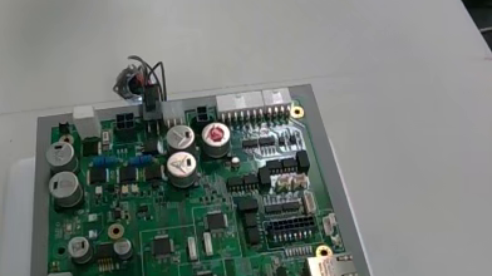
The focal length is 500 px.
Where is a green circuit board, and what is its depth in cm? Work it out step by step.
Position in the image: (235, 236)
Endpoints: (47, 233), (327, 194)
Size in pixels = √((327 - 47)² + (233 - 194)²) = 283 px
True size ≈ 17.0 cm
Distance = focal length · true size / size in pixels = 500 · 17.0 / 283 = 30.0 cm
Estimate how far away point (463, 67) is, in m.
0.537
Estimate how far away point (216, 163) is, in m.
0.314
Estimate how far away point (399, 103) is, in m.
0.512
